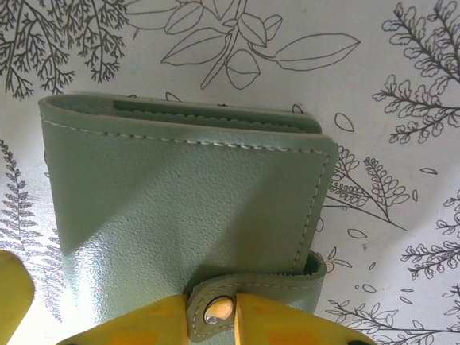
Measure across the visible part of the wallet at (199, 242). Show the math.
Physical span ≈ 8.0 cm
Endpoints: (58, 229), (316, 253)
Apparent span = sqrt((316 - 58)^2 + (253 - 229)^2) = 259 px
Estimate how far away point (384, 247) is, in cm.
10.1
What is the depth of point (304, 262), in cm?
8.8
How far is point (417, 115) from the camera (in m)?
0.08
